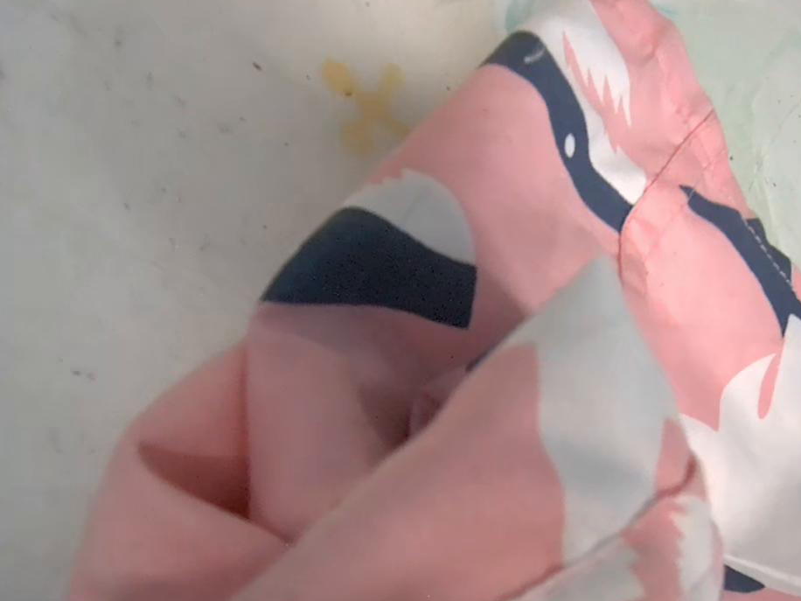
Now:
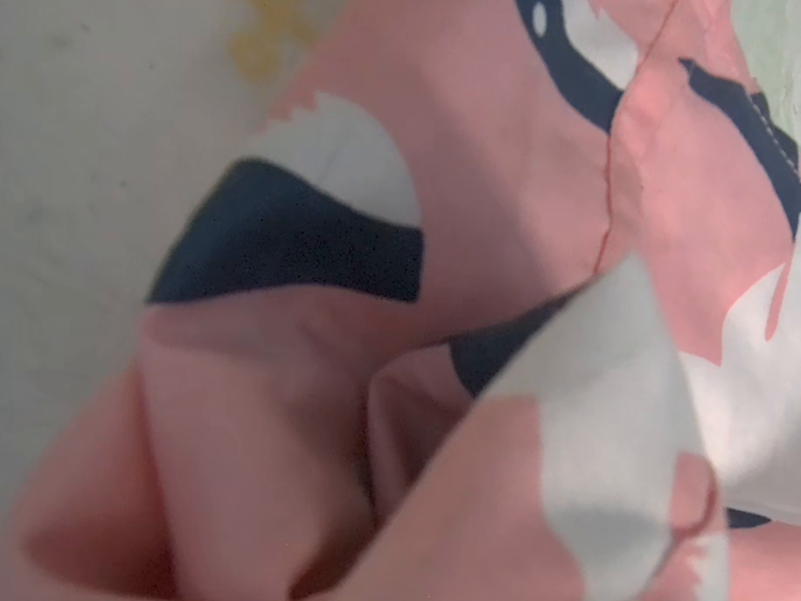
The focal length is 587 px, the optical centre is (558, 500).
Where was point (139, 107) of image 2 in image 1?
[277, 173]
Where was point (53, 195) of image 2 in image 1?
[217, 234]
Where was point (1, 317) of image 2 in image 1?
[177, 321]
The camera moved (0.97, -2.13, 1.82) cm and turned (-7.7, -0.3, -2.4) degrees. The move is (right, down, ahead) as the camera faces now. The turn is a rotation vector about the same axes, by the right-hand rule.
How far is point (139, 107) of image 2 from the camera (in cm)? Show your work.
Match in image 1: (277, 173)
Lens distortion: small, but non-square pixels can throw off triangulation
Estimated depth ≈ 8.2 cm
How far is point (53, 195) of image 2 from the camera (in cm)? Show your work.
Match in image 1: (217, 234)
Lens distortion: small, but non-square pixels can throw off triangulation
Estimated depth ≈ 7.7 cm
